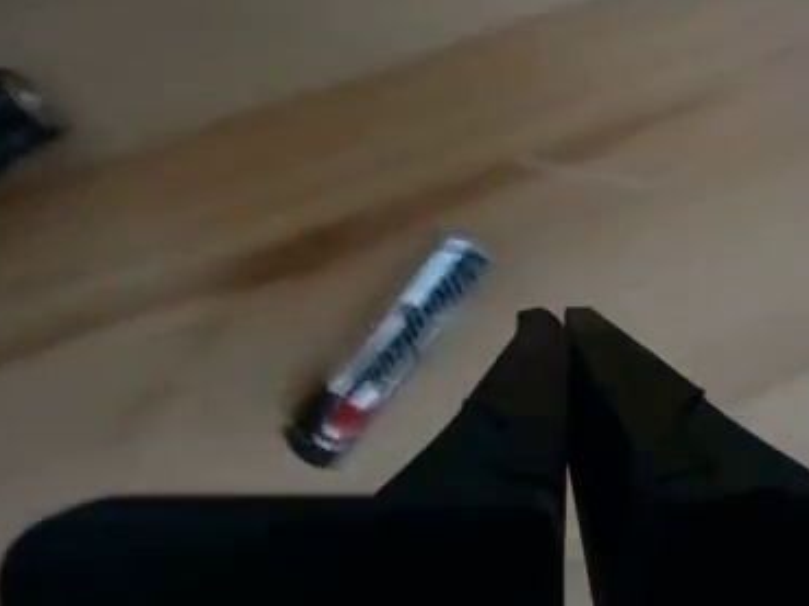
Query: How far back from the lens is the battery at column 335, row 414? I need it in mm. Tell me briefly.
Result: From the viewpoint of this photo, the battery at column 335, row 414 is 118 mm away.
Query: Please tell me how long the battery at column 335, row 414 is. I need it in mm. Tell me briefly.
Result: A ruler laid along the battery at column 335, row 414 would read about 47 mm.
